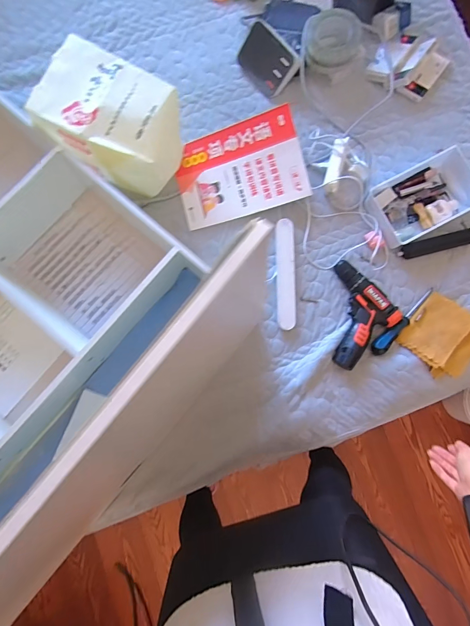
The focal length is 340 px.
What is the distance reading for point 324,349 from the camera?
748mm

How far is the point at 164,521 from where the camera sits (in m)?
1.110

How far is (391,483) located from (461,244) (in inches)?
31.62

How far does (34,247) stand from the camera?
76.6cm

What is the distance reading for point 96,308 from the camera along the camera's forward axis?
767 millimetres

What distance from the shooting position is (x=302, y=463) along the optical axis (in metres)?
1.131

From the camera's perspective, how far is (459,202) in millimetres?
781

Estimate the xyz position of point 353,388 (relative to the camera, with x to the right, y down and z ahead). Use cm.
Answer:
(26.1, 16.7, 75.1)

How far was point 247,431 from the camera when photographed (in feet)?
2.404

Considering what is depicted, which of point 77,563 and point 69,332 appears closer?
point 69,332

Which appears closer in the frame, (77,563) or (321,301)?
(321,301)

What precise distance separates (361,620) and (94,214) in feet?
2.821

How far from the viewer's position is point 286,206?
80.9 cm

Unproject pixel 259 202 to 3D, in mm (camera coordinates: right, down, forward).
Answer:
(57, -256, 787)

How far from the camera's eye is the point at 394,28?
0.814 metres

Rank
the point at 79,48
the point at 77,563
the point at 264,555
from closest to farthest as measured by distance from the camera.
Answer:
the point at 264,555
the point at 79,48
the point at 77,563

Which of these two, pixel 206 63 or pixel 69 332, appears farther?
pixel 206 63

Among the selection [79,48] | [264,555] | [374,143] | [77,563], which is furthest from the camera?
[77,563]

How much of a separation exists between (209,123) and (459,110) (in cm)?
59.7

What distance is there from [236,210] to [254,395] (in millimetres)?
426

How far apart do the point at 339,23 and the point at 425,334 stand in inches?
28.43

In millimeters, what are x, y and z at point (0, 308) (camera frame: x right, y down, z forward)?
(-517, -11, 752)

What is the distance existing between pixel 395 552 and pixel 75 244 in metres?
1.327
